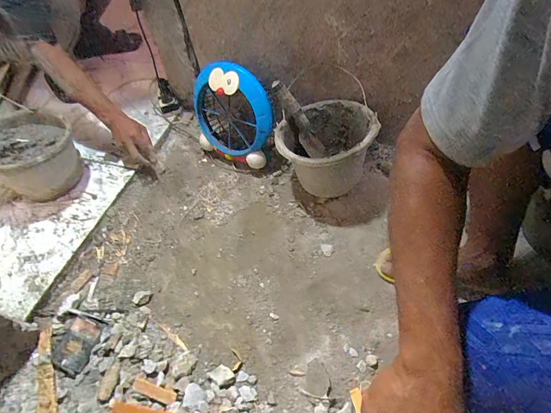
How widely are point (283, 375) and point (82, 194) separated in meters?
0.663

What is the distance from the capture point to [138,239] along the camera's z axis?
0.797 meters

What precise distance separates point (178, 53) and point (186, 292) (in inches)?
26.66

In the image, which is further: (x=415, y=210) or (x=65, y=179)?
(x=65, y=179)

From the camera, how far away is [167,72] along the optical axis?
1060mm

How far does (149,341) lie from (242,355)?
0.184 metres

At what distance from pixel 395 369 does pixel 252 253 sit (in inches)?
18.17

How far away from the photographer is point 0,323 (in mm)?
572

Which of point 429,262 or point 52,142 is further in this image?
point 52,142

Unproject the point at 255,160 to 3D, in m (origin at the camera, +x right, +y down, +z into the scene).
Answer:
(-0.052, -0.122, 0.877)

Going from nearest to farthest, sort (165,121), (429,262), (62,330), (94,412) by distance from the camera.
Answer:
(429,262)
(94,412)
(62,330)
(165,121)

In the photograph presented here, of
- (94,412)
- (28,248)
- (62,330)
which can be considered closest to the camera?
(94,412)

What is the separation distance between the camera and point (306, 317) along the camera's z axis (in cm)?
66.2

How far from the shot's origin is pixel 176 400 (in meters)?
0.573

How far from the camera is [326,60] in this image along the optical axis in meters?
0.787

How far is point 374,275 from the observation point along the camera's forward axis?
2.317 ft

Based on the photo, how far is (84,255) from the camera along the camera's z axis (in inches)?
30.52

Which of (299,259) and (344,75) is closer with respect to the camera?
(299,259)

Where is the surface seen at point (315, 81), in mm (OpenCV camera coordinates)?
(99, -310, 821)

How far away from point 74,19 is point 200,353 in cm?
117.9

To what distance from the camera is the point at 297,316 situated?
66.7 centimetres

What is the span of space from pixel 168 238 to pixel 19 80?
0.848 meters

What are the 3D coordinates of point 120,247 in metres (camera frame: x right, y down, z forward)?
(-0.370, 0.098, 0.791)
